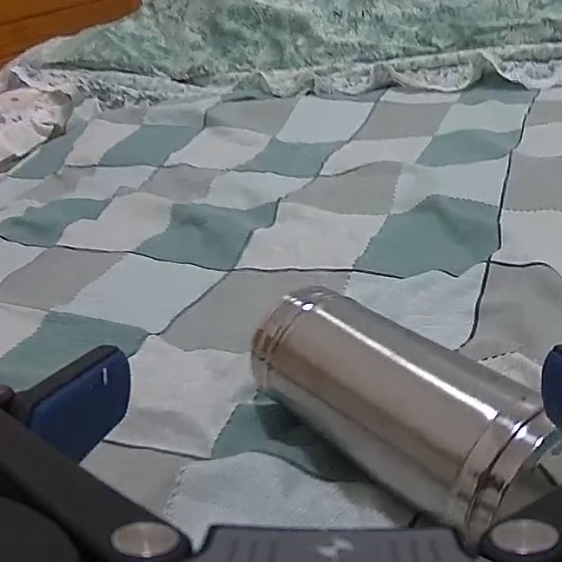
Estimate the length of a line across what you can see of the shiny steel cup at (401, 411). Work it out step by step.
Real span ~ 5.7 cm
Opposite edges: (362, 468), (447, 348)
Apparent span = sqrt((447 - 362)**2 + (468 - 348)**2) = 147 px
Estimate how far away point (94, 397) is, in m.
0.123
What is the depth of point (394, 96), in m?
0.845
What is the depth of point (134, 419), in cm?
30.2
